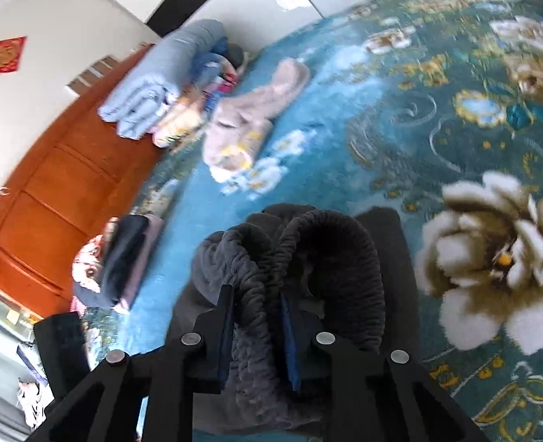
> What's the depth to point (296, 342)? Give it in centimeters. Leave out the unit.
7.7
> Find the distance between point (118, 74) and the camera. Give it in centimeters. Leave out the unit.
105.1
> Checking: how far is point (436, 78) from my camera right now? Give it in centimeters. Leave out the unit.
27.7
